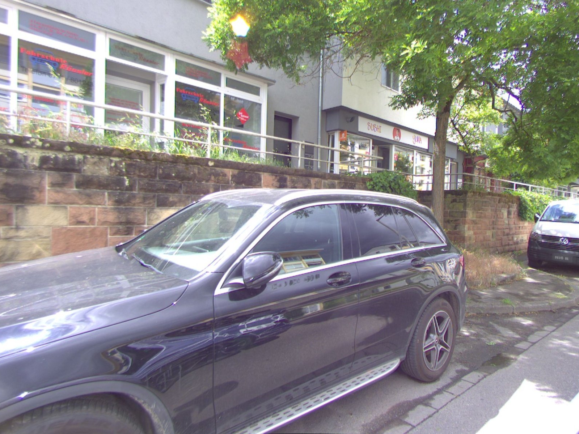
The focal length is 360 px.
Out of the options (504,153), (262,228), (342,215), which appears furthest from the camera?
(504,153)

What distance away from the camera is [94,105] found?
397 centimetres

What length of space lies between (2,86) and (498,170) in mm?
11704

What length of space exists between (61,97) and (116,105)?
502mm

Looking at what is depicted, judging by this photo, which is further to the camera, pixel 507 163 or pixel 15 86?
pixel 507 163

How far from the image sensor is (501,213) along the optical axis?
1051cm

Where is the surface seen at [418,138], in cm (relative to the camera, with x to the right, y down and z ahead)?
(537, -315, 1476)

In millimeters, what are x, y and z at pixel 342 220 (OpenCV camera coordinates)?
(392, 26, 2644)

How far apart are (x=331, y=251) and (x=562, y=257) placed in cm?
816

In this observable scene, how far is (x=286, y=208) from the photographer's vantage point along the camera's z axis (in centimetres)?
228

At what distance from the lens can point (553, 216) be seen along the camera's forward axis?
977cm

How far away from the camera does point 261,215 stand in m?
2.33

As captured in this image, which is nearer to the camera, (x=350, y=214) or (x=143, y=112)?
(x=350, y=214)

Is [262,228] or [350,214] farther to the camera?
[350,214]

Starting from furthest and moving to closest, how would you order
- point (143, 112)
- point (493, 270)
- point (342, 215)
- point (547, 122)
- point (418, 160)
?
point (418, 160) > point (493, 270) > point (547, 122) > point (143, 112) > point (342, 215)

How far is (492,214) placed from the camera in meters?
10.1

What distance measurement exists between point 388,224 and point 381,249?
426 millimetres

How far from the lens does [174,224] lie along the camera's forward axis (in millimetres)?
3228

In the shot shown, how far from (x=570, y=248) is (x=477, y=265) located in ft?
13.6

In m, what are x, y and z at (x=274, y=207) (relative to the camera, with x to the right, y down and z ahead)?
(-0.09, -0.06, 2.32)

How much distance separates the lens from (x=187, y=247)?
332 cm

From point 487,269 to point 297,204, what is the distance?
551cm

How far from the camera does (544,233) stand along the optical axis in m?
9.41
